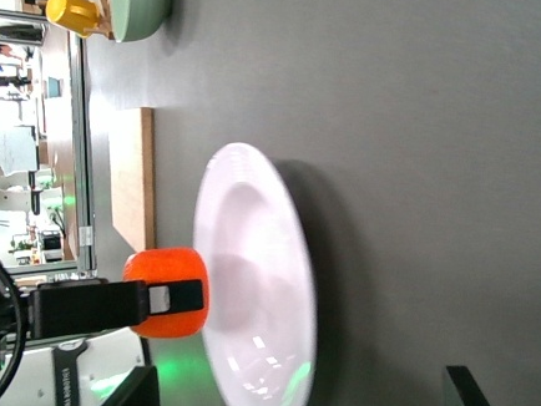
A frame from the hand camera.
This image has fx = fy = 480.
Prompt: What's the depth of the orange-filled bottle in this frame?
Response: I can't answer that: there isn't an orange-filled bottle in the photo.

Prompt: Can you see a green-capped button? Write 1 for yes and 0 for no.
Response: 0

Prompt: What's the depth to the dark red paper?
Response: I can't spot any dark red paper.

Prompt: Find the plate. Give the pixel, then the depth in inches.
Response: (263, 273), 15.1 inches

